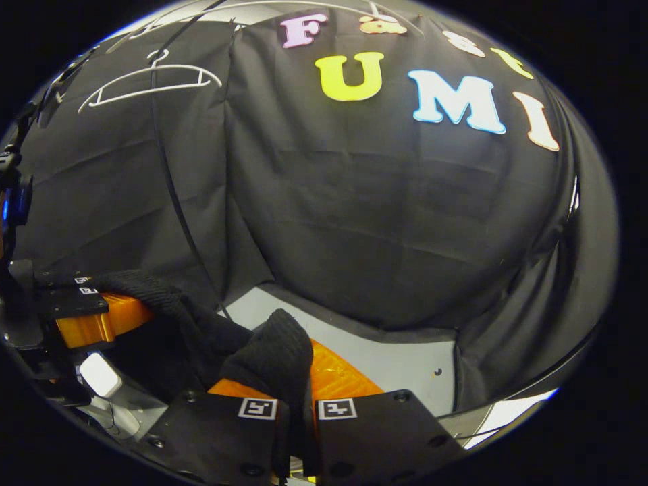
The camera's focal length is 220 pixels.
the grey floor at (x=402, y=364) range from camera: 27 inches
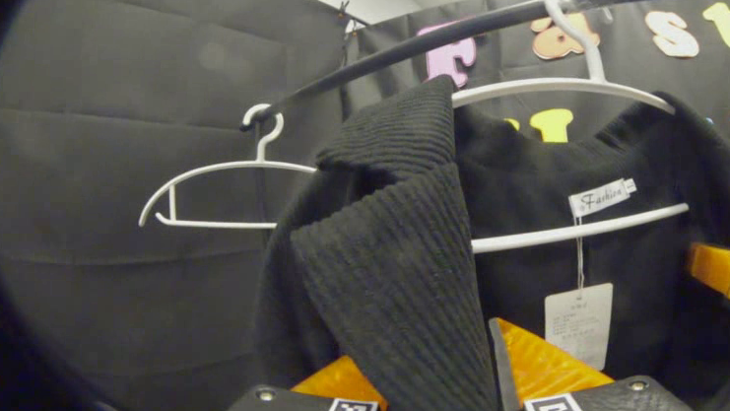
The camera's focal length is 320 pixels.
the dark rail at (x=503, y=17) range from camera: 7 inches
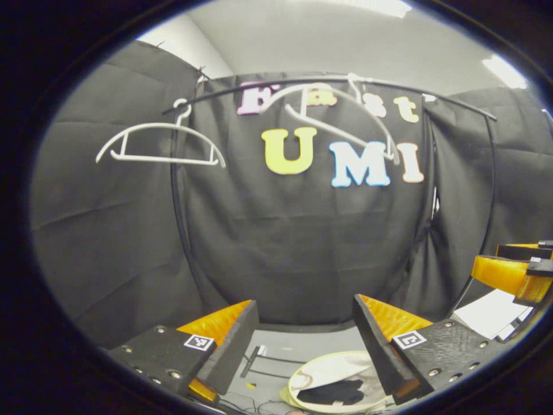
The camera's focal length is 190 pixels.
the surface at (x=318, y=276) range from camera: 26 inches
